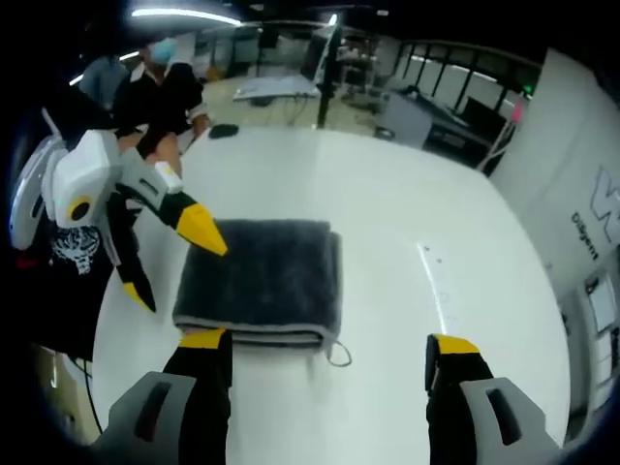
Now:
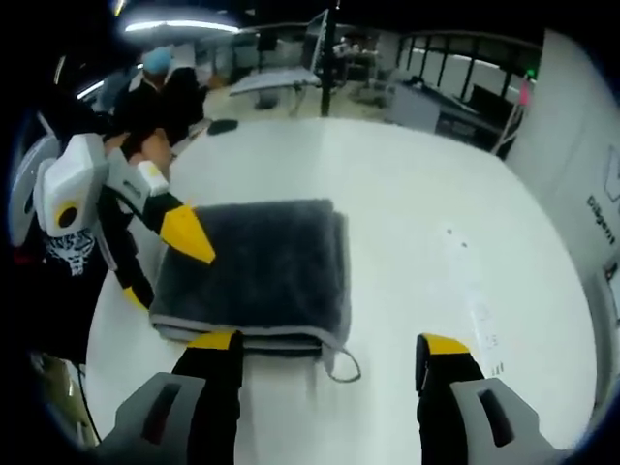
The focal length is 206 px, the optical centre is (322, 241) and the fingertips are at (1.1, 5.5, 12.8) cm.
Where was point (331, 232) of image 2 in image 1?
[329, 251]
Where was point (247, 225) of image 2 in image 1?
[258, 239]
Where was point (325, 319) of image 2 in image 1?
[324, 318]
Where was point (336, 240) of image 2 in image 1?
[332, 257]
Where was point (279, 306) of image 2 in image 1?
[286, 308]
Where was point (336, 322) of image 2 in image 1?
[332, 321]
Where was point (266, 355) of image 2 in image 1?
[275, 347]
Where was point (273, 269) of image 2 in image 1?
[281, 279]
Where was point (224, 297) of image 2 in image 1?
[241, 300]
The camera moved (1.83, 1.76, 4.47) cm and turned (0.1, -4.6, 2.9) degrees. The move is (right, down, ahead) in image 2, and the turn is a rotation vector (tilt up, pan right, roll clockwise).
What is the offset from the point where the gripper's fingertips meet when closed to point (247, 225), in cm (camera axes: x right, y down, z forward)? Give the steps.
Same point in image 1: (258, 239)
Lens distortion: small
Without the rotation = (258, 239) rotated by (-0.1, 4.6, -2.9) degrees = (276, 242)
Parallax in x = 276 - 247 = 29 px
Pixels from centre = 276 - 322 = -46 px
Depth = (focal length * move right - pixels from centre * move ahead) / parallax = (206 * 1.83 - (-46) * 4.47) / 29 = (376.98 - (-205.62)) / 29 = 582.6 / 29 = 20.1 cm
Right of the camera ≈ -7.7 cm
Down from the camera ≈ -1.7 cm
From the fingertips = (right, down, depth) - fingertips = (-7.7, -1.7, 20.1) - (1.1, 5.5, 12.8) = (-8.8, -7.2, 7.3) cm
Between the fingers? no
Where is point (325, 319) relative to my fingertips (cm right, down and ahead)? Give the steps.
Same point in image 1: (324, 318)
Lens distortion: small
Without the rotation = (324, 318) rotated by (-0.1, 4.6, -2.9) degrees = (345, 318)
Parallax in x = 345 - 325 = 20 px
Pixels from centre = 345 - 322 = 23 px
Depth = (focal length * move right - pixels from centre * move ahead) / parallax = (206 * 1.83 - 23 * 4.47) / 20 = (376.98 - 102.81) / 20 = 274.17 / 20 = 13.7 cm
Right of the camera ≈ 0.2 cm
Down from the camera ≈ 5.4 cm
From the fingertips = (right, down, depth) - fingertips = (0.2, 5.4, 13.7) - (1.1, 5.5, 12.8) = (-0.9, -0.1, 0.9) cm
Between the fingers? maybe
